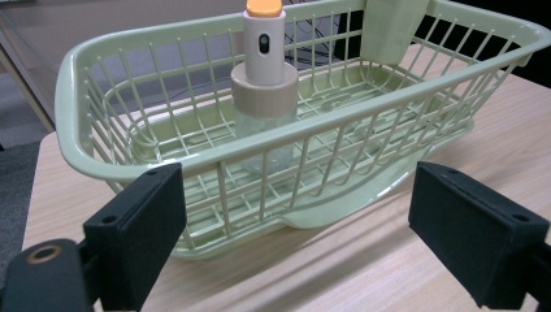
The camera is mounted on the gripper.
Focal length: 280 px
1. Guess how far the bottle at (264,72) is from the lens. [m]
0.22 m
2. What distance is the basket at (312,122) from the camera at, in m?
0.17 m
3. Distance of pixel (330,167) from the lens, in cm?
23 cm
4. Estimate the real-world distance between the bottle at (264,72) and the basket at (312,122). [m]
0.08 m
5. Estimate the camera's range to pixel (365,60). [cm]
41 cm
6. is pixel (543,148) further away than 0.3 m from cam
yes
